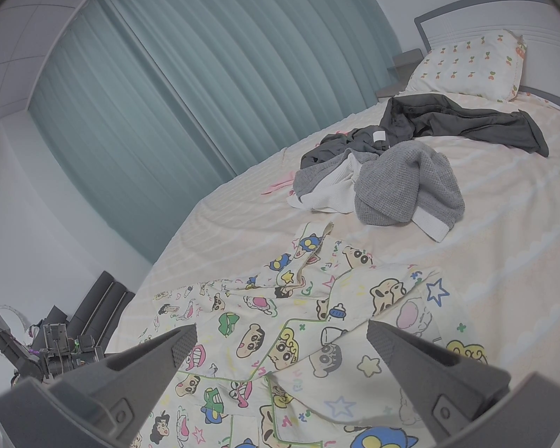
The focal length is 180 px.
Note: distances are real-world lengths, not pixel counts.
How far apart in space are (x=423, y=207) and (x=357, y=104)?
1.400 m

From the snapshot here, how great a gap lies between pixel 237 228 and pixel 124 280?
80.89 inches

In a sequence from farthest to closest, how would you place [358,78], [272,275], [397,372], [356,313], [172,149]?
[172,149] → [358,78] → [272,275] → [356,313] → [397,372]

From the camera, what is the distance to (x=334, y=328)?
176 millimetres

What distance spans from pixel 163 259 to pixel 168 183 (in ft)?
3.287

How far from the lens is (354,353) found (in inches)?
5.94

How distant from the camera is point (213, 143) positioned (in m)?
1.330

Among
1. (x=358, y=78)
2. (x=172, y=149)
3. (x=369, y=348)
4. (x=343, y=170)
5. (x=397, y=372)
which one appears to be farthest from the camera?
(x=172, y=149)

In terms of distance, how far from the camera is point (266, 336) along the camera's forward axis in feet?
0.703

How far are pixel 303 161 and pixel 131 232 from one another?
2.213 metres

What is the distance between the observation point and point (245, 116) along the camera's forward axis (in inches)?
48.66

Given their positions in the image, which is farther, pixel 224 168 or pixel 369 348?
pixel 224 168

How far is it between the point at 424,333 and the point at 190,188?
174.7 cm

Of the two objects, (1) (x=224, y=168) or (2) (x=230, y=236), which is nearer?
(2) (x=230, y=236)

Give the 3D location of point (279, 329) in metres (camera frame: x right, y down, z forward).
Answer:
(-0.001, 0.134, 0.210)

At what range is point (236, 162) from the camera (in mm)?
1426

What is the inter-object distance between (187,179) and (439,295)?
67.78 inches

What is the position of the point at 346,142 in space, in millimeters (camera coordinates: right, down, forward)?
(164, -203, 419)

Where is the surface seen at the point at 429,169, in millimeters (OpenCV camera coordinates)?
(186, -70, 185)

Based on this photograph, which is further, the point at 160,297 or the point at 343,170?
the point at 160,297

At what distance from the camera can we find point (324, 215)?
1.183 feet

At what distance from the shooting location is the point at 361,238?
265 millimetres

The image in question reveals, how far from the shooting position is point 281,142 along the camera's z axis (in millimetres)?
1354
